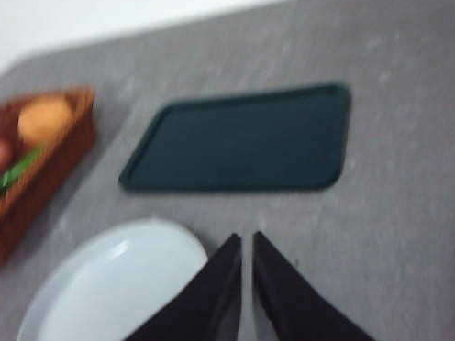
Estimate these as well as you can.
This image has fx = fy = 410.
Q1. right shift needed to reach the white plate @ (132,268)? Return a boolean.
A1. False

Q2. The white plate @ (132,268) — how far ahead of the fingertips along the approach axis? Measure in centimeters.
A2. The white plate @ (132,268) is 23 cm ahead.

